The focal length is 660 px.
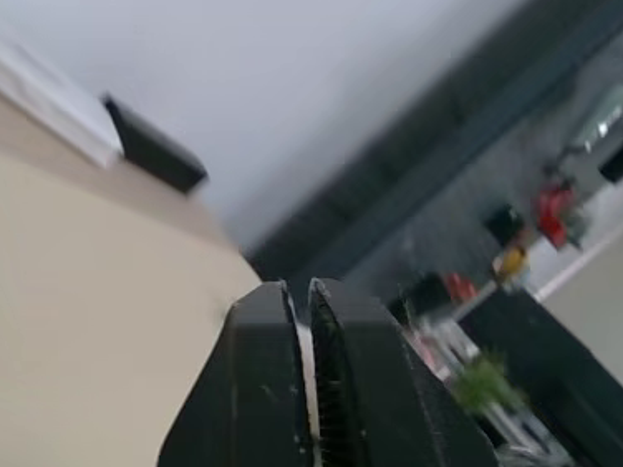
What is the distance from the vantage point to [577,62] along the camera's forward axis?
106.2 cm

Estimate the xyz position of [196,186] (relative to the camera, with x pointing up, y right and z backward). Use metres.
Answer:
(0.055, -0.138, -0.770)

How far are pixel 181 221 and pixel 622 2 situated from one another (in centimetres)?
78.4

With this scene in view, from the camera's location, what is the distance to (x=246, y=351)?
0.074 metres

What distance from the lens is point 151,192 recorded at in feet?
2.220

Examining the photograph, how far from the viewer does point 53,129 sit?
1.808 ft

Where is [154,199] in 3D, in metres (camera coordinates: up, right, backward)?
(0.035, -0.164, -0.672)

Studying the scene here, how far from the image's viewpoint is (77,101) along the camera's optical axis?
22.37 inches

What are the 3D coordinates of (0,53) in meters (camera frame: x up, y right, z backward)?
(0.143, -0.246, -0.495)

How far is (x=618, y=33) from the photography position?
1071 mm

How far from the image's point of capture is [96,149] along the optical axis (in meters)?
0.585

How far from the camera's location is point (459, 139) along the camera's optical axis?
3.589 ft

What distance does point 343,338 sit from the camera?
0.075 metres
